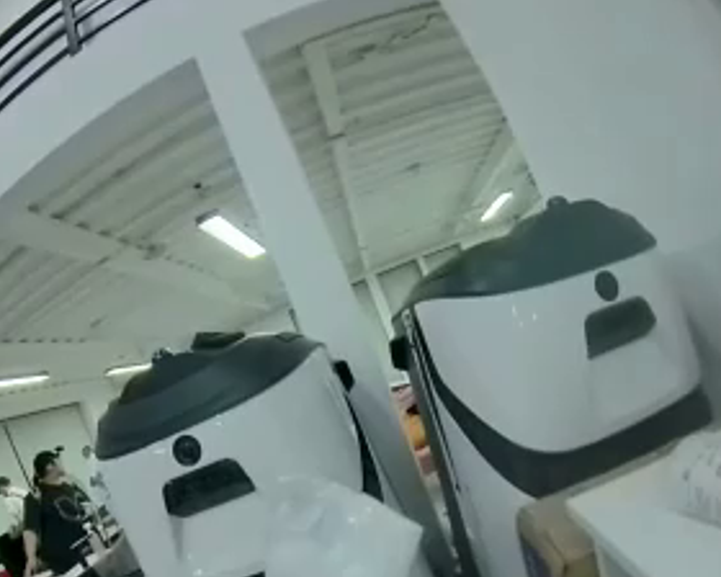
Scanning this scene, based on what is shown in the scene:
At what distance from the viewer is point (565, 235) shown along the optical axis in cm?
66.1

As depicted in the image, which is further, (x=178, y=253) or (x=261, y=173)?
(x=178, y=253)

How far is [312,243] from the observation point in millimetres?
1400

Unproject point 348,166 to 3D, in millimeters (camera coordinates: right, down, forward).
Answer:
(-93, -988, 3256)

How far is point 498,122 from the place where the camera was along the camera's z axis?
3659mm

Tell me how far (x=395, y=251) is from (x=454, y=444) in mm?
4553

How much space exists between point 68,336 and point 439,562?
4322mm

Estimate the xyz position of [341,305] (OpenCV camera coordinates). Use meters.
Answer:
(-0.066, 0.055, 1.349)

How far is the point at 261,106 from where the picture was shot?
58.77 inches

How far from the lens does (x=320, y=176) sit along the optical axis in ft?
11.360

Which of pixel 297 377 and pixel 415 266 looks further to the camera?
pixel 415 266

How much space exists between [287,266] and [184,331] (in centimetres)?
432.7

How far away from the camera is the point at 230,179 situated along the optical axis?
291.4 cm

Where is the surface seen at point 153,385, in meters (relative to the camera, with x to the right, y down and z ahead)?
(-0.354, 0.145, 0.607)

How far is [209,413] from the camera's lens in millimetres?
592

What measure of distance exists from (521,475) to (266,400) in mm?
465

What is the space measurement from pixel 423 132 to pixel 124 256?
2597mm

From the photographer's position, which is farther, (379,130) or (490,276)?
(379,130)

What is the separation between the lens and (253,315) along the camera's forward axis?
213.45 inches

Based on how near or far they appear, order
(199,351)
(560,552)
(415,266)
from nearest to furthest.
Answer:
(560,552) → (199,351) → (415,266)

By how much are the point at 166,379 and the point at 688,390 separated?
0.972 m

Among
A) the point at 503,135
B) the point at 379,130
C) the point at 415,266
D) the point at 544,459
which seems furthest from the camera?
the point at 415,266

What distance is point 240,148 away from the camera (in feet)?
4.839
